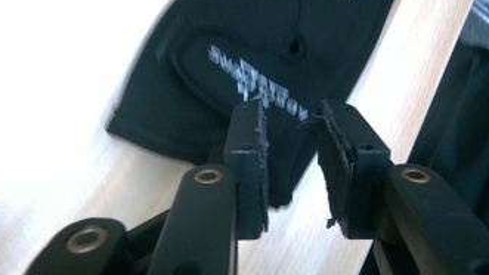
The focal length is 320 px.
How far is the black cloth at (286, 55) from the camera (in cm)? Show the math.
True size ≈ 10.5 cm
Edges: (173, 4), (352, 85)
Apparent size = sqrt((352 - 173)^2 + (85 - 4)^2) = 196 px
Depth = focal length * true size / apparent size = 320 * 10.5 / 196 = 17.1 cm
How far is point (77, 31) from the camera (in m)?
0.159
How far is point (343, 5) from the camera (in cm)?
18.2
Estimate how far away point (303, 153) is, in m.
0.162
